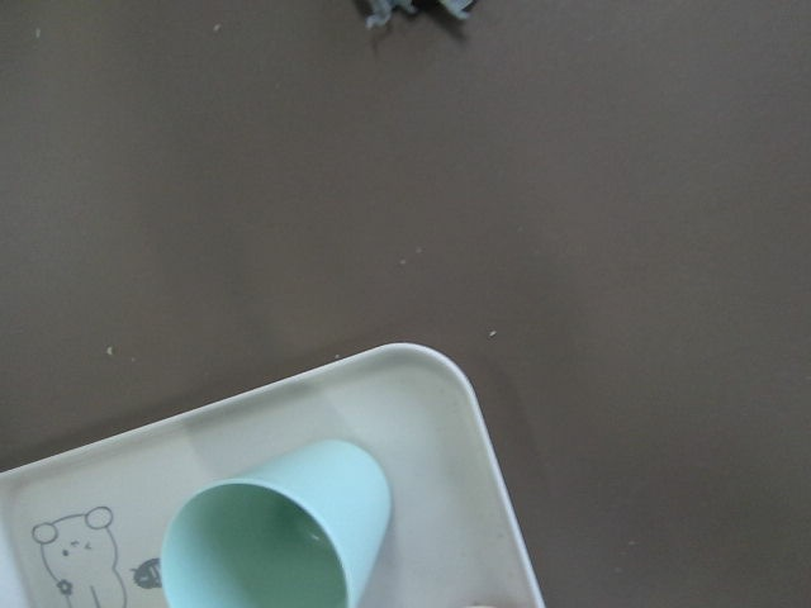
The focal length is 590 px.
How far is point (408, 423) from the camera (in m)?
0.278
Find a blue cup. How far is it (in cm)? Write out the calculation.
Location: (317, 488)
Opposite edges: (170, 524), (387, 524)
Span in pixels = 387 − 170 = 217 px
True span ≈ 9.1 cm
Distance from the camera = focal length × true span / span in pixels = 590 × 9.1 / 217 = 24.7 cm
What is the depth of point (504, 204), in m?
0.261
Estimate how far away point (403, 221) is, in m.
0.274
